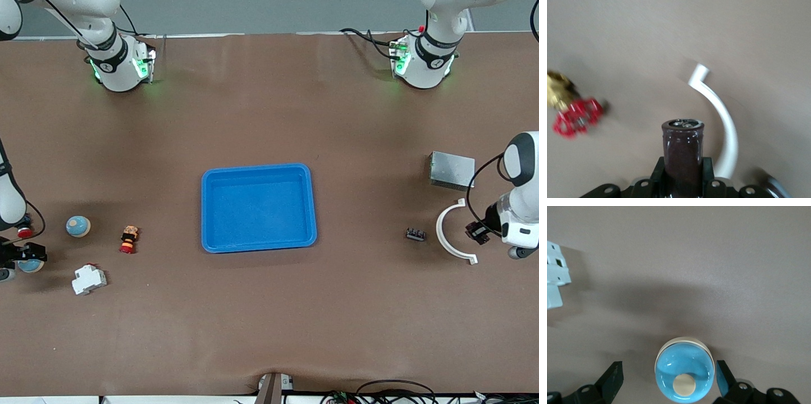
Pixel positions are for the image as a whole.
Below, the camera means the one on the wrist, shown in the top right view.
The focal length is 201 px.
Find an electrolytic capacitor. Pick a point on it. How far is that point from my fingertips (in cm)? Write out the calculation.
Where the fingertips would meet: pixel (684, 175), depth ≈ 16.4 cm
Electrolytic capacitor: pixel (683, 172), depth ≈ 13.2 cm
Forward = object depth − fingertip depth = 13.2 − 16.4 = -3.2 cm
Right of the fingertips ≈ 0.1 cm
Down from the fingertips ≈ -1.5 cm
Straight-line distance = √(forward² + right² + down²) = √((-3.2)² + 0.1² + (-1.5)²) = 3.5 cm
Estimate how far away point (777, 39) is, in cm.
22.5
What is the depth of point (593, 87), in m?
0.236
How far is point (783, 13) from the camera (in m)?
0.221
